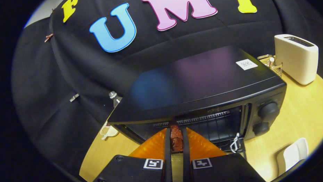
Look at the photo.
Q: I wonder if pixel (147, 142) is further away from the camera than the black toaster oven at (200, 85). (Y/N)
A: N
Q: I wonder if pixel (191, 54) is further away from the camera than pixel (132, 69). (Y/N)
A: N
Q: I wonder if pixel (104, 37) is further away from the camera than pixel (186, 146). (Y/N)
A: Y
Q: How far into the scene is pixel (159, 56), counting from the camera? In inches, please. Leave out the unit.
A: 24.7
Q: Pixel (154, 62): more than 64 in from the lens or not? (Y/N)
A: N
